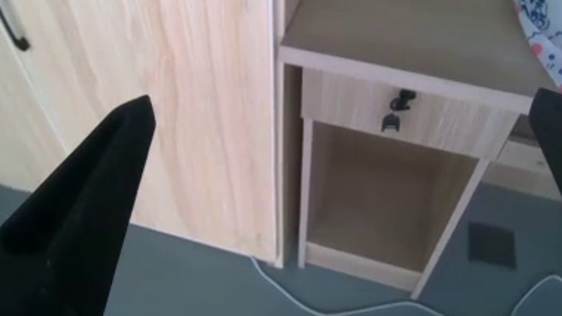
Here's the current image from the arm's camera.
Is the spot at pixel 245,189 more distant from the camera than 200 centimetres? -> no
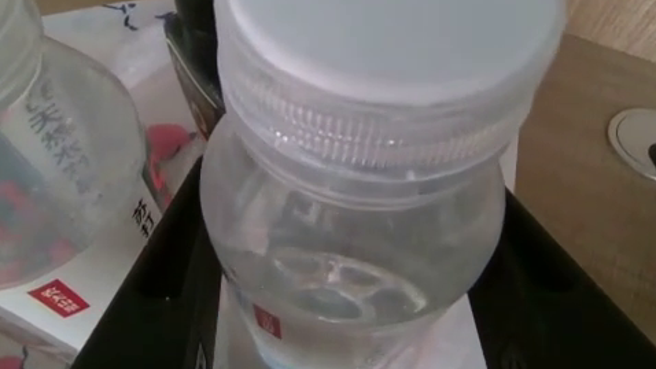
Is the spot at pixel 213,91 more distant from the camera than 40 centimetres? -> no
